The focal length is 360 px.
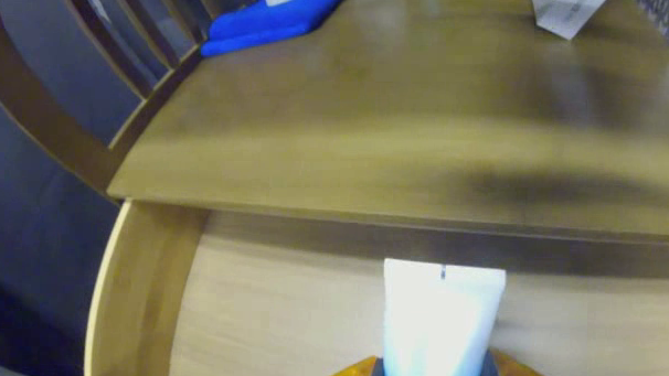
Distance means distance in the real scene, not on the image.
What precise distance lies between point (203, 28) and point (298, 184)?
30.0cm

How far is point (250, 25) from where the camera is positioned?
319 millimetres

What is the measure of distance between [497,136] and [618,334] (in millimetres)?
186

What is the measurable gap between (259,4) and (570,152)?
15.49 inches

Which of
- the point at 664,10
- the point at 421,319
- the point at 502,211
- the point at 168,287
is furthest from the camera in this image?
the point at 168,287

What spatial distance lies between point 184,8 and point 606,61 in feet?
1.33

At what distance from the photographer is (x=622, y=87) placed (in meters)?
0.16

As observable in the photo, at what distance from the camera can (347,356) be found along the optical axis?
0.24m

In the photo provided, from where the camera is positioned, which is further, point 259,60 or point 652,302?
point 259,60

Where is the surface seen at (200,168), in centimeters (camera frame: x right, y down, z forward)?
(-9.5, -1.7, 23.4)

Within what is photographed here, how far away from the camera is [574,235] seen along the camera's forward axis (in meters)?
0.13

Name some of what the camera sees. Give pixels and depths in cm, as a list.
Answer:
- white-and-blue squeeze tube (434,368): 10.8 cm
- wooden counter (450,137): 17.6 cm
- open drawer (274,335): 26.6 cm
- folded blue cloth (274,15): 30.9 cm

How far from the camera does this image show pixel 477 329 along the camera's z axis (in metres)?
0.11

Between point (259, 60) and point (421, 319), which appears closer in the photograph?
point (421, 319)

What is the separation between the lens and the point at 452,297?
0.375ft

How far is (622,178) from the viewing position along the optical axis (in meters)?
0.13

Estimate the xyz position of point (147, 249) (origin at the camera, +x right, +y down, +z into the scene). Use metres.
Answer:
(-0.177, 0.056, 0.286)

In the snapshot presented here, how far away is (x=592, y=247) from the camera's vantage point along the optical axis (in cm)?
21.5
